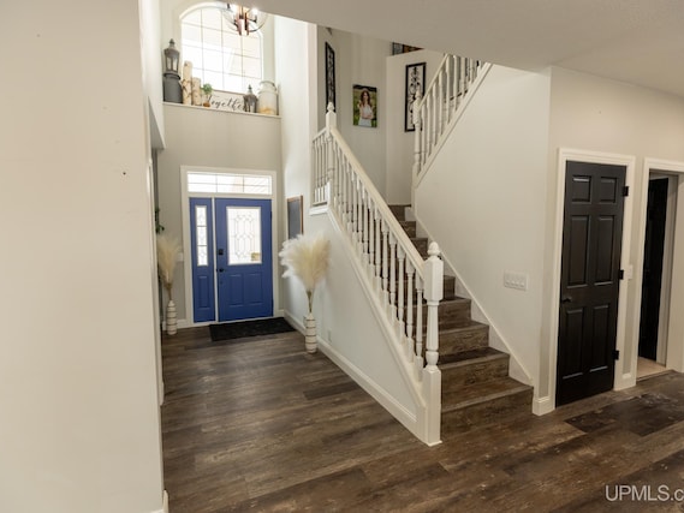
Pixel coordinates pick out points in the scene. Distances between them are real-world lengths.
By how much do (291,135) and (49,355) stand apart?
4434 mm

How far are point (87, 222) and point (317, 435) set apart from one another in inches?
80.8

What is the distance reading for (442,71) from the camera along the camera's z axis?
3694mm

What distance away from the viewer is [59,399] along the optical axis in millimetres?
1577

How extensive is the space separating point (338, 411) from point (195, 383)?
150 cm

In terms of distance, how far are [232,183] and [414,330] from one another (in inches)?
153

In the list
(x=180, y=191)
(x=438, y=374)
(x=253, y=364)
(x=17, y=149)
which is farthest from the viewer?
(x=180, y=191)

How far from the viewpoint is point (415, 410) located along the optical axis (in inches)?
103

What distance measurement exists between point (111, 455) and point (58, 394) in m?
0.39

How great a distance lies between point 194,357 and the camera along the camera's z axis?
410cm

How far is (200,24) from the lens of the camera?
218 inches

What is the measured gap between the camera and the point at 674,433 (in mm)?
2674

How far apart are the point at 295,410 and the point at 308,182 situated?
2.86 metres

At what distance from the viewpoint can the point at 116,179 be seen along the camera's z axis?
62.7 inches

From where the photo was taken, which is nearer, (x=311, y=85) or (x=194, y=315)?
(x=311, y=85)

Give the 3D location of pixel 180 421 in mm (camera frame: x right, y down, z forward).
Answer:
(-1292, 1317, 2743)

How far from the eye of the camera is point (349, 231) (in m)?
3.60

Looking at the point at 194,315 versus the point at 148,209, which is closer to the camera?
the point at 148,209

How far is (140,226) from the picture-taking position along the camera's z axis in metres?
1.64

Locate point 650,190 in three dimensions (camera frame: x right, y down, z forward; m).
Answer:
(3.43, -0.74, 3.98)

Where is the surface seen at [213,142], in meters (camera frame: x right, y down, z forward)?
(-2.01, -1.78, 5.35)

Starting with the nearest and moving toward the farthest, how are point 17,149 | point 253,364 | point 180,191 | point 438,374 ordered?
point 17,149 → point 438,374 → point 253,364 → point 180,191

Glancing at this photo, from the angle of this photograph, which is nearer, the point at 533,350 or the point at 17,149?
the point at 17,149
